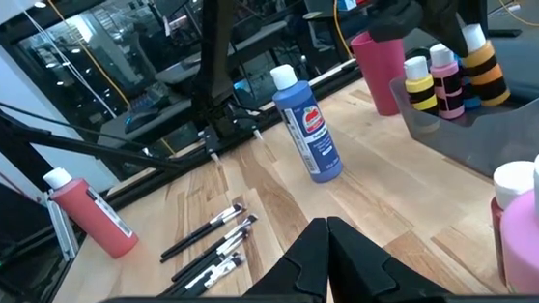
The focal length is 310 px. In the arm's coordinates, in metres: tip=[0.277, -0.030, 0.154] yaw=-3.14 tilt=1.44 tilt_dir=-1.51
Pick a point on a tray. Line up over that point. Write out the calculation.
Tray: at (526, 134)
Where the gripper would land: below the image
Error right in the image: about 0.161 m
Error up in the image: about 0.180 m
Image right, in the arm's axes = (cos(yaw), sin(yaw)) = (cos(-3.14), sin(-3.14)) = (-1.000, -0.002)
Image up, in the arm's axes = (-sin(yaw), cos(yaw)) = (0.002, -1.000)
Move = error right * image right + error up * image up = 0.161 * (-1.000, -0.002) + 0.180 * (0.002, -1.000) = (-0.161, -0.180) m
Goal = tip + move = (0.277, -0.030) + (-0.161, -0.180) = (0.116, -0.210) m
Distance to move = sqrt((-0.161)^2 + (-0.180)^2) = 0.241 m
Lined up already (within 0.02 m)? 0.241 >= 0.02, so no
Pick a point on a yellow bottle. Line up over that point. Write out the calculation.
Yellow bottle: at (421, 86)
Where the gripper would land: below the image
Error right in the image: about 0.118 m
Error up in the image: about 0.317 m
Image right, in the arm's axes = (cos(yaw), sin(yaw)) = (cos(-3.14), sin(-3.14)) = (-1.000, -0.002)
Image up, in the arm's axes = (-sin(yaw), cos(yaw)) = (0.002, -1.000)
Move = error right * image right + error up * image up = 0.118 * (-1.000, -0.002) + 0.317 * (0.002, -1.000) = (-0.117, -0.317) m
Goal = tip + move = (0.277, -0.030) + (-0.117, -0.317) = (0.160, -0.347) m
Distance to move = sqrt((-0.117)^2 + (-0.317)^2) = 0.338 m
Lined up already (within 0.02 m)? 0.338 >= 0.02, so no
